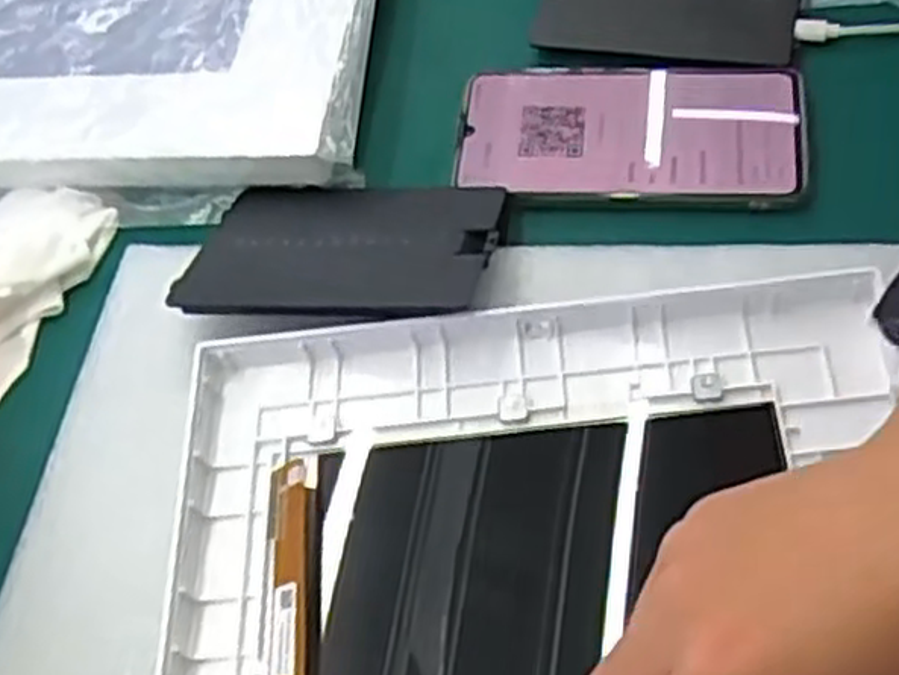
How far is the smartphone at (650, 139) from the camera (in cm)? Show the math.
Edges: (459, 137), (806, 137)
True size parallel to the image plane ≈ 15.0 cm
Size in the image = 806 - 459 = 347 px
Focal length ≈ 1060 px
Depth = focal length × true size / size in the image = 1060 × 15.0 / 347 = 45.8 cm
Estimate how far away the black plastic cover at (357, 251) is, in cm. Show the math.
Edges: (196, 253), (492, 251)
True size parallel to the image plane ≈ 11.9 cm
Size in the image = √((492 - 196)² + (253 - 251)²) = 296 px
Depth = focal length × true size / size in the image = 1060 × 11.9 / 296 = 42.6 cm
